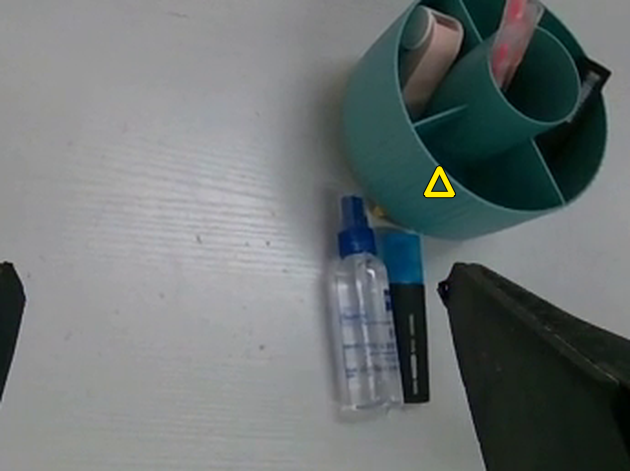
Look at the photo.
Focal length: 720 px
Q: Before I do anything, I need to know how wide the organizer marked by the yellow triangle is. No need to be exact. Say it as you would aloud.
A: Sixteen centimetres.
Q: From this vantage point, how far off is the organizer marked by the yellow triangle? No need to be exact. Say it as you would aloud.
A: Thirty-nine centimetres.
